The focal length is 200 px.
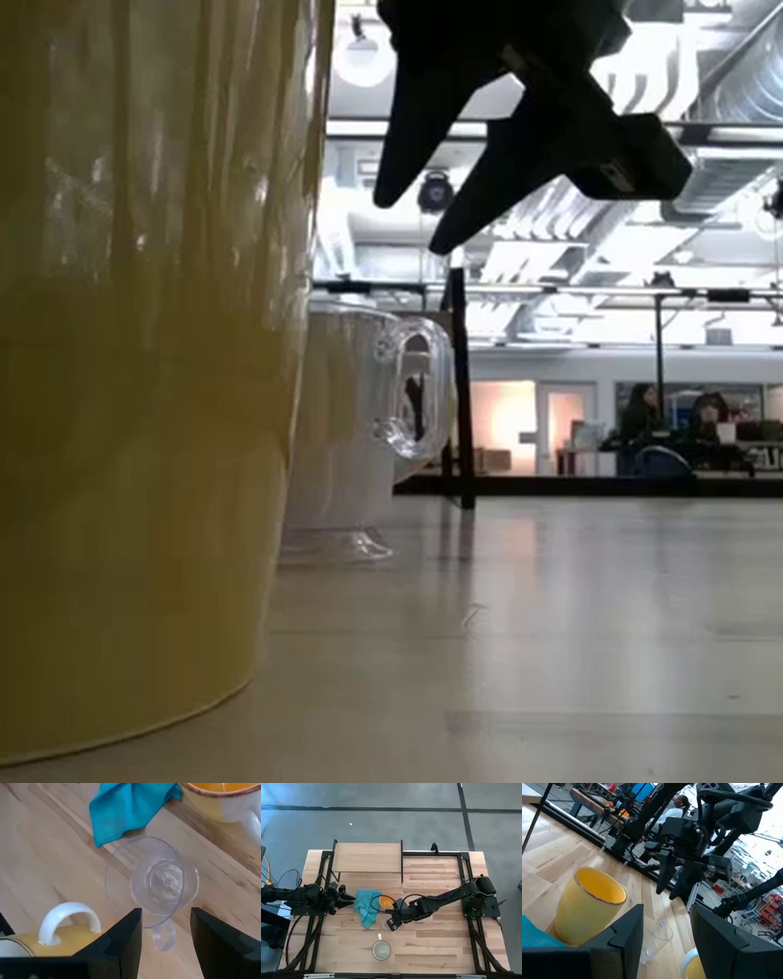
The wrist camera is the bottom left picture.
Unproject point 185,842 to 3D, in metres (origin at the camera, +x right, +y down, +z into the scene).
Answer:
(0.064, -0.044, 0.221)

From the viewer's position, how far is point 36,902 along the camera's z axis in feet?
1.11

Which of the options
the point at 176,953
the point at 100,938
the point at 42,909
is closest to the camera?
the point at 100,938

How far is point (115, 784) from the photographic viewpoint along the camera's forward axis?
9.67 inches

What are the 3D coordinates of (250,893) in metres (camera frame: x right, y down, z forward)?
(0.124, 0.013, 0.189)

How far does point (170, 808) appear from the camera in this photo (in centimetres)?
22.9

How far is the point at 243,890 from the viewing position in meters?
0.19

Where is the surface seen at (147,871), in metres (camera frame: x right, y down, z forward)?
(0.022, -0.012, 0.243)

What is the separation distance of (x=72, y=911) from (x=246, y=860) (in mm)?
179

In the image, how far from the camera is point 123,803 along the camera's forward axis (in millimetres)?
246

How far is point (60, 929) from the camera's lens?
0.726 ft

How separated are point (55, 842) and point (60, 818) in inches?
1.51

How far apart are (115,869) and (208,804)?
160mm

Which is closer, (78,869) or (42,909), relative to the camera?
(78,869)

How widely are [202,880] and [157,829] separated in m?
0.08

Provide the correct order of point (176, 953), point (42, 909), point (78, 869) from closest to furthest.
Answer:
1. point (176, 953)
2. point (78, 869)
3. point (42, 909)

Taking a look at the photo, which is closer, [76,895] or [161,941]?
[161,941]

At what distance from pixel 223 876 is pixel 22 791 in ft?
1.18

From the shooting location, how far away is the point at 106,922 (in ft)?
0.90

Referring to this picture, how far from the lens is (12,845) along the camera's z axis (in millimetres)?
371

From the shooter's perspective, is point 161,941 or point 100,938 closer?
point 100,938

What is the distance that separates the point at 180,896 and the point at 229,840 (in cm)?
8.0

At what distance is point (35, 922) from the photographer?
1.115 feet
